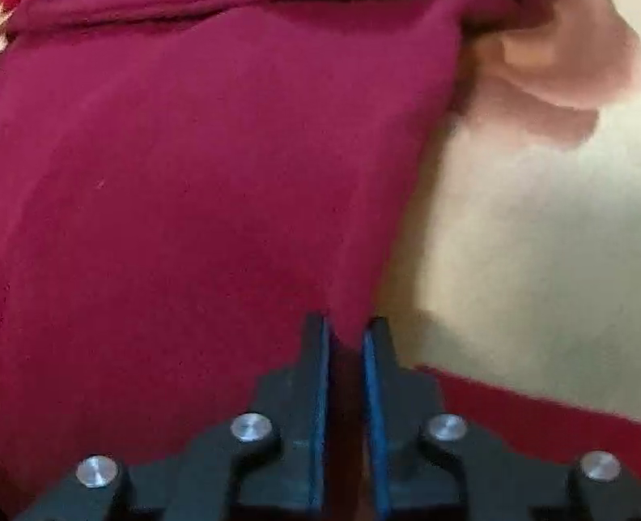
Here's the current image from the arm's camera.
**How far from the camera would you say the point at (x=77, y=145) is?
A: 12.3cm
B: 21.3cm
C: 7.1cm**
B

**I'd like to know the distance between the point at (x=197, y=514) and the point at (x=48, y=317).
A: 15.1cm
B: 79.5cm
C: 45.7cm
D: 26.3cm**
A

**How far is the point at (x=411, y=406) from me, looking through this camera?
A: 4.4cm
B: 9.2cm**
B

